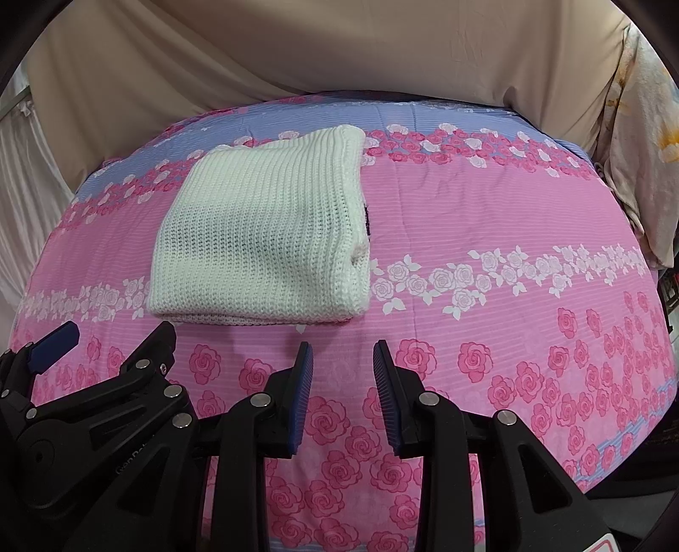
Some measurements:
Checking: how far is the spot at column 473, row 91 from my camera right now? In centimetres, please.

40.8

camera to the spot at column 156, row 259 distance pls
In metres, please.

0.218

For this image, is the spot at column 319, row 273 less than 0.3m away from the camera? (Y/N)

Y

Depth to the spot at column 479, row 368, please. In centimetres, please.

20.3

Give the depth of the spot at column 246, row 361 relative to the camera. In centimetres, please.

22.0

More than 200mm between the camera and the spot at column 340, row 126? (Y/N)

Y

